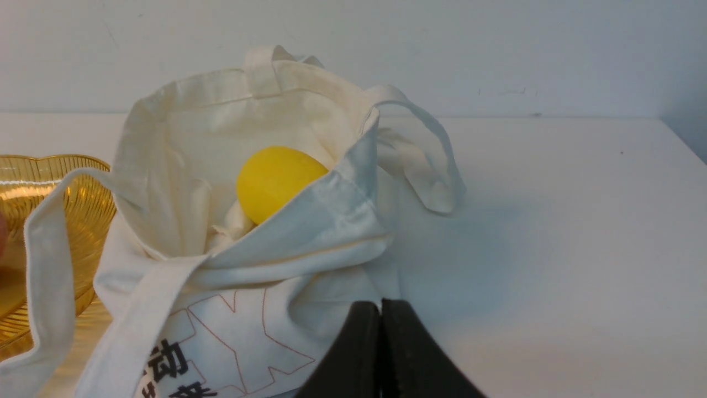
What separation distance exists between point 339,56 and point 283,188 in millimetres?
244

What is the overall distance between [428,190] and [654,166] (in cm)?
22.1

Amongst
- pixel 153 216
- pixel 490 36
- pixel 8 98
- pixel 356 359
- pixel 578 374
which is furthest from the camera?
pixel 8 98

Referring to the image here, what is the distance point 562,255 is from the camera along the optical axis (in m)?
0.376

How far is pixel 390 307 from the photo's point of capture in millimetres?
111

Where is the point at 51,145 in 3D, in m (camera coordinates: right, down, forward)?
(-0.336, -0.068, 0.542)

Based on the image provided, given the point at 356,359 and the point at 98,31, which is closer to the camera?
the point at 356,359

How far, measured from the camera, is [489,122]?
21.90 inches

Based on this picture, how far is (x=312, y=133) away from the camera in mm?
426

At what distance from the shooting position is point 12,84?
1.981 ft

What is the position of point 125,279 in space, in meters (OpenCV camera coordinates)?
(-0.122, 0.037, 0.257)

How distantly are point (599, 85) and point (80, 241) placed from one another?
1.697 ft

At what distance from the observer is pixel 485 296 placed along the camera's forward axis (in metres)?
0.347

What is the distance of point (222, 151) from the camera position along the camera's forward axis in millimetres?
434

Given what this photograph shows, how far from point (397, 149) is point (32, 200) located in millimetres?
317

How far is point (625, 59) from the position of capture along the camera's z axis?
517mm

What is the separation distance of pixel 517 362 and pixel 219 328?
0.176 meters

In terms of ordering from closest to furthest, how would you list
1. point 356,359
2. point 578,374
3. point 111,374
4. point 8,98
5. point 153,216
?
1. point 356,359
2. point 111,374
3. point 578,374
4. point 153,216
5. point 8,98

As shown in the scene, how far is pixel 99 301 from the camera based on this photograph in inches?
13.36

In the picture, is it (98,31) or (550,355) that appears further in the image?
(98,31)

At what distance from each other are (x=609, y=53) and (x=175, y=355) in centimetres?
49.3

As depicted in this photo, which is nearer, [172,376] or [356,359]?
[356,359]

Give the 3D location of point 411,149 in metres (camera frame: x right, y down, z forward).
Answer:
(0.045, -0.056, 0.479)
